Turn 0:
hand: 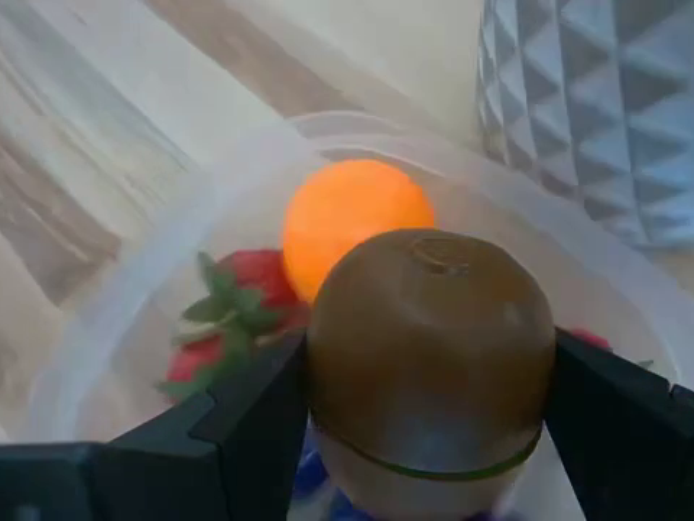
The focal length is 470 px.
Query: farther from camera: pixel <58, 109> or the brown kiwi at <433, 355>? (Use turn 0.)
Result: Pixel <58, 109>
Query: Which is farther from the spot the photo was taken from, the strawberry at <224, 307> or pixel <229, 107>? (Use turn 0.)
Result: Pixel <229, 107>
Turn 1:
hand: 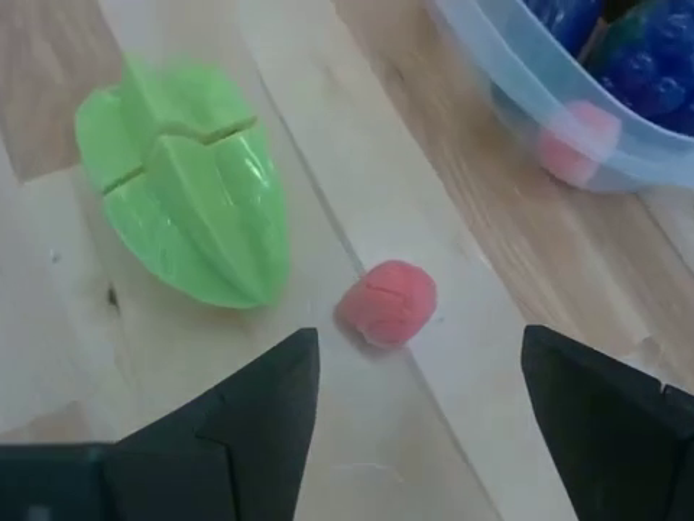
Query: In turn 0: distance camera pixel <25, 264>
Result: Approximately 22.5 cm
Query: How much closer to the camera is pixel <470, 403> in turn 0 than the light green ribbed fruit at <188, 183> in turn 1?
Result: 4.7 cm
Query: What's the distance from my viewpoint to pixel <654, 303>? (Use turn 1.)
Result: Approximately 17.4 cm
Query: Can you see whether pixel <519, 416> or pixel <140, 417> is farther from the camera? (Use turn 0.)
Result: Pixel <140, 417>
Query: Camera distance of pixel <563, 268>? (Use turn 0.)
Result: Approximately 17.2 cm
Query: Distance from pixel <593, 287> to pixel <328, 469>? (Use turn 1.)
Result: Approximately 11.7 cm
